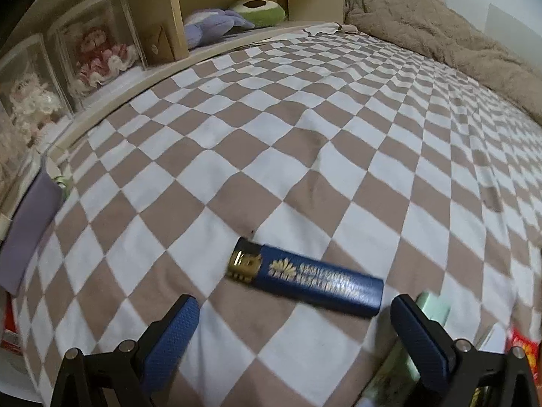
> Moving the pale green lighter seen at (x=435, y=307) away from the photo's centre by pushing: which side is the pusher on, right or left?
Left.
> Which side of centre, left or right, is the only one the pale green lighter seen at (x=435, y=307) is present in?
Right.
